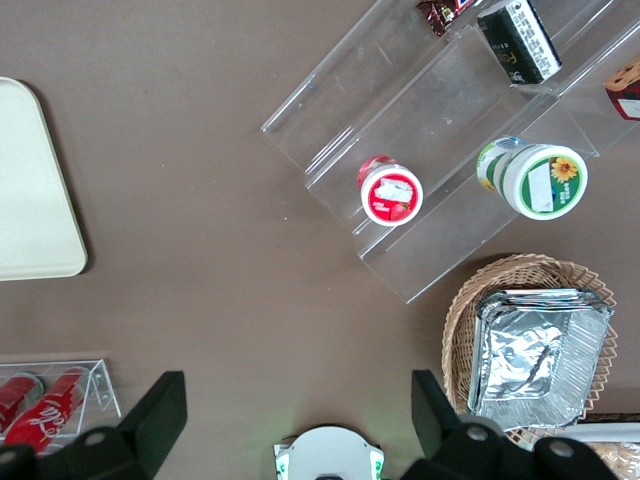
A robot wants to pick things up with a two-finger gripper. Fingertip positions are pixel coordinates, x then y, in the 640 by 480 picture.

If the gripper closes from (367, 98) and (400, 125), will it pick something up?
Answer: Yes

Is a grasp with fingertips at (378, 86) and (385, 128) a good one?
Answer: Yes

